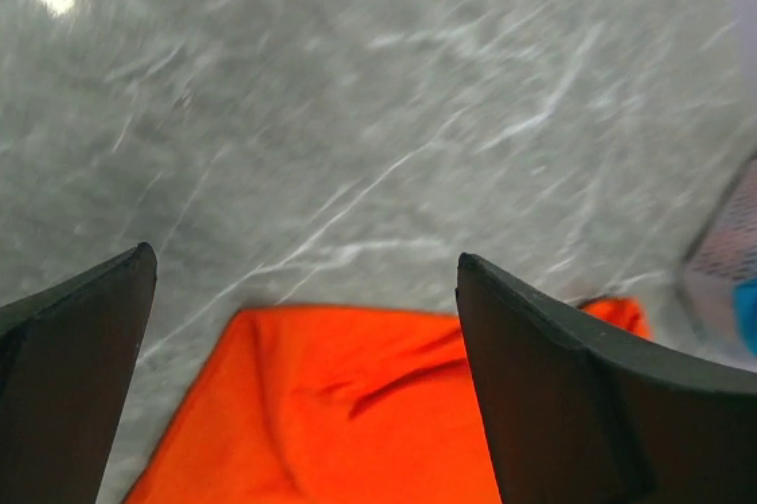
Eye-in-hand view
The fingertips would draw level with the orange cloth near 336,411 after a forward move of 0.03 m.
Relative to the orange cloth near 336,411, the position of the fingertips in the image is higher.
